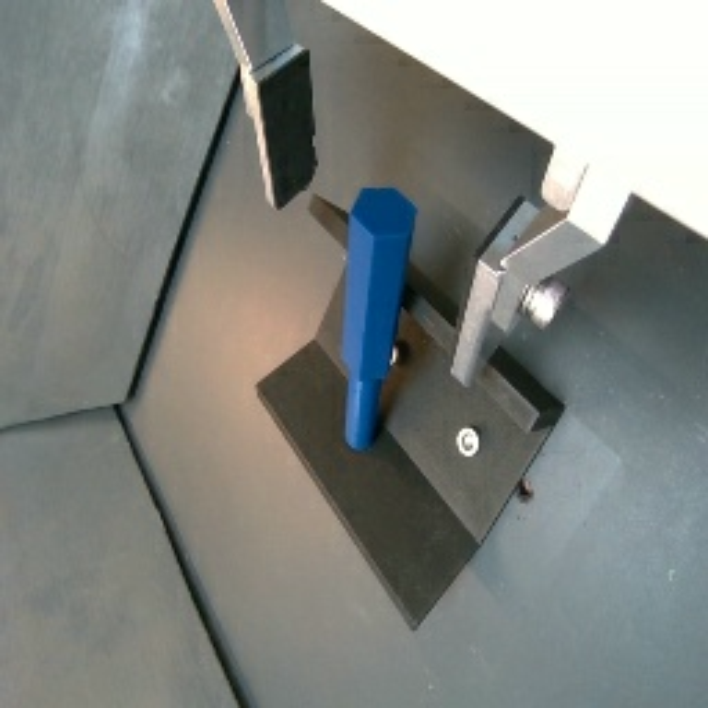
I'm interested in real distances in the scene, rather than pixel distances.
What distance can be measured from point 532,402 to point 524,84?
0.096 metres

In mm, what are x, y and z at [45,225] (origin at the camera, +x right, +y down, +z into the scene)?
(-231, -74, 328)

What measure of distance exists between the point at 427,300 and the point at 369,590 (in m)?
0.128

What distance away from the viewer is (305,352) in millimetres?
243

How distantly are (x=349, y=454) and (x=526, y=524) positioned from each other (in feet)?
0.269

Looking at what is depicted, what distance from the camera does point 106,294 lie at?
1.125 feet

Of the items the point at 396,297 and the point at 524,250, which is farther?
the point at 396,297

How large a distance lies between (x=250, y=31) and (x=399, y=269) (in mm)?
72

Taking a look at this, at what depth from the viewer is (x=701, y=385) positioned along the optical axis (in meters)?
0.152

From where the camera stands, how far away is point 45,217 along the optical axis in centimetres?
32.6

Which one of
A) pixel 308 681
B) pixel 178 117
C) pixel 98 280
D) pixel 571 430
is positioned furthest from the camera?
pixel 98 280

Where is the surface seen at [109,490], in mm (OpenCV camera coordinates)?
(-193, 84, 348)

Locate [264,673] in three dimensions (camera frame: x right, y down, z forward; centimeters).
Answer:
(-5.2, 15.2, 27.1)

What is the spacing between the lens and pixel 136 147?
312 mm

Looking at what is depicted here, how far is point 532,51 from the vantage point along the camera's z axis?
0.061 metres

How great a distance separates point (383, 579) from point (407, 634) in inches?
1.94

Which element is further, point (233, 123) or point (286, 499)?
point (233, 123)

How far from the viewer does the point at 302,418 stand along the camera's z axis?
22.0 centimetres

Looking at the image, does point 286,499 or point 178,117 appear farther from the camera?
point 178,117

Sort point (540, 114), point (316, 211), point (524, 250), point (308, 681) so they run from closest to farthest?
point (540, 114) < point (524, 250) < point (316, 211) < point (308, 681)

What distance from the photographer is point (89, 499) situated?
0.346 m

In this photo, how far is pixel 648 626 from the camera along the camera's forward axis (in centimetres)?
15.8

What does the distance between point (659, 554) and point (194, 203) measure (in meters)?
0.325
